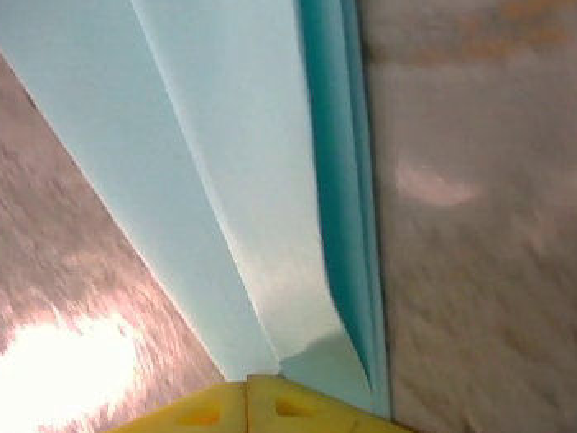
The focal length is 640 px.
closer to camera (the spot at pixel 175,18 vs the spot at pixel 13,391): spot at pixel 175,18
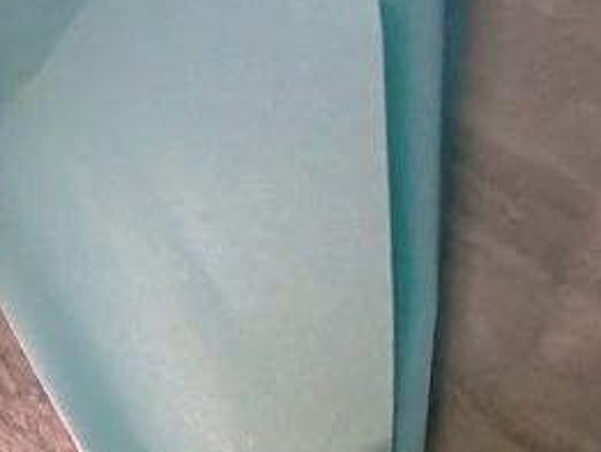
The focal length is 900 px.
closer to camera (the spot at pixel 572,446 vs the spot at pixel 134,434): spot at pixel 572,446
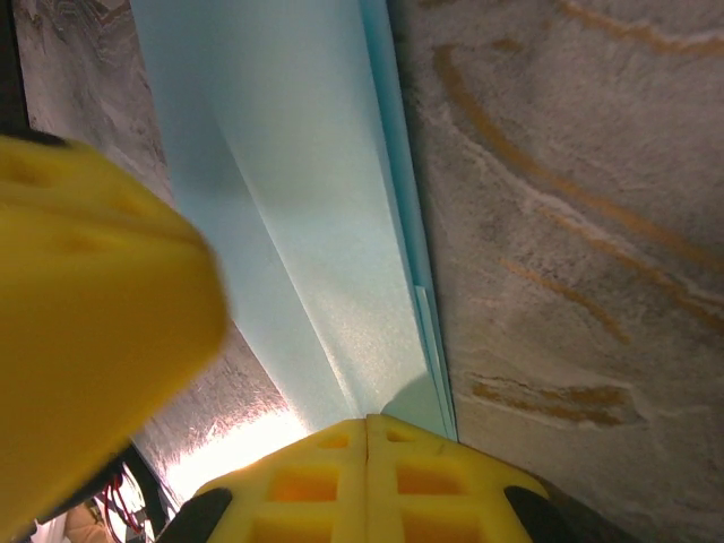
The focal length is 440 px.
closer to camera (the spot at pixel 337,351 vs the spot at pixel 41,218): spot at pixel 41,218
